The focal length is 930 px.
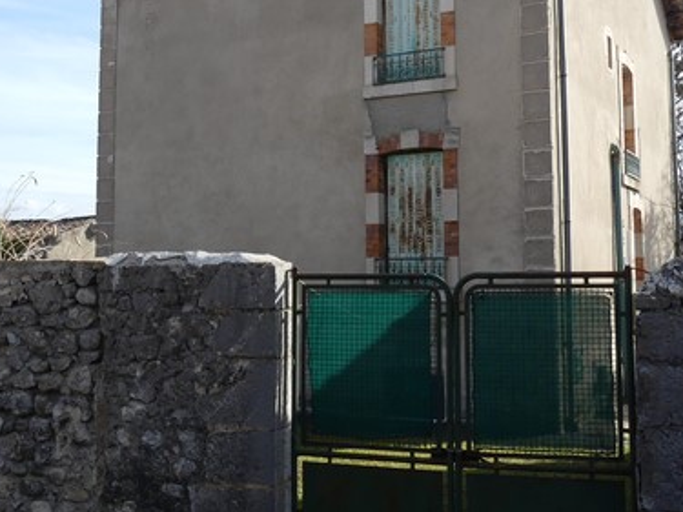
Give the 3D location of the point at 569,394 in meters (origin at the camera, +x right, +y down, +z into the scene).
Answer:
(1.18, 0.72, 5.09)

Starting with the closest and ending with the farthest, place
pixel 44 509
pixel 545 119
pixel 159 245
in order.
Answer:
1. pixel 44 509
2. pixel 545 119
3. pixel 159 245

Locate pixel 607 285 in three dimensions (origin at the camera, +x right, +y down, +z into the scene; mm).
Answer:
(1372, 145, 5054)

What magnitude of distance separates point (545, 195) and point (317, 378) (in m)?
6.34

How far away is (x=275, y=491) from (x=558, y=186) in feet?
22.9

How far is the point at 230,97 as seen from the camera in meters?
13.1

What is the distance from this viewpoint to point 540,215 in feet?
36.8

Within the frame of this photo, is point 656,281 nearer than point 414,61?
Yes

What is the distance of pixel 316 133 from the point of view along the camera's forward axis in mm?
12565

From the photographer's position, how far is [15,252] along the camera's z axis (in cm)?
739

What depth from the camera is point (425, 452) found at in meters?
5.32

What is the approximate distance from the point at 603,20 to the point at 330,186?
15.8ft

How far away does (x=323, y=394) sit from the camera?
5.54 metres

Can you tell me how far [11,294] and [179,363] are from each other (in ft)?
4.42

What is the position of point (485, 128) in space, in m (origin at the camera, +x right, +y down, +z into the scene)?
(1.75, -1.57, 11.64)

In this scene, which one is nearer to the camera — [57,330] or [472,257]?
[57,330]

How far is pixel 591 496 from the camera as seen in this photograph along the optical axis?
507 centimetres

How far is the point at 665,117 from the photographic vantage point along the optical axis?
59.7 ft

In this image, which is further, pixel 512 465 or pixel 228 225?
pixel 228 225

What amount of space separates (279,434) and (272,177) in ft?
25.1

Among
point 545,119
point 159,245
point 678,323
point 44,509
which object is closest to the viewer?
point 678,323

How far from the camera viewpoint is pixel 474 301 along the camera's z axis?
5243mm

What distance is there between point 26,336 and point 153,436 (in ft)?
3.76
